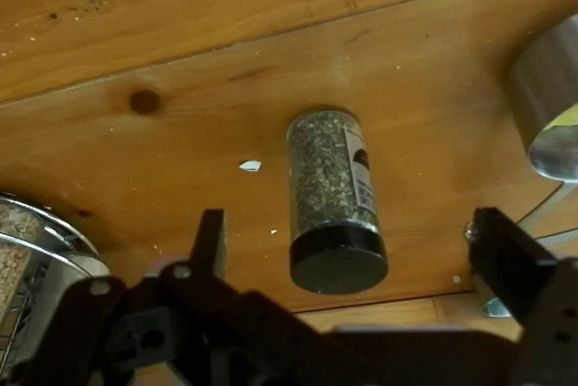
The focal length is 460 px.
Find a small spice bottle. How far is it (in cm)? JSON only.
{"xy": [338, 255], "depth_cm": 19.7}
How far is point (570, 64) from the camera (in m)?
0.192
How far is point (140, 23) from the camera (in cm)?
21.0
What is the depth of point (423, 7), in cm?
20.4
